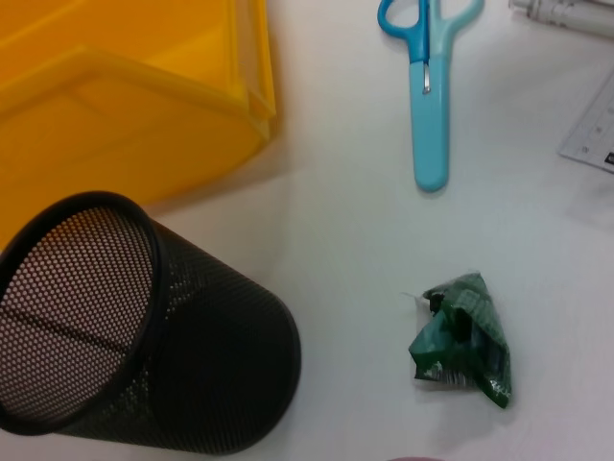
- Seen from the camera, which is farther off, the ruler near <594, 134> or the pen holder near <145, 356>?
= ruler
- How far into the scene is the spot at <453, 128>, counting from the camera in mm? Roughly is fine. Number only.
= 277
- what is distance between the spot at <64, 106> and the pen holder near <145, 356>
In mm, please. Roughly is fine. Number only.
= 130
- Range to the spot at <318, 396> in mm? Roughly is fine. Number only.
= 254
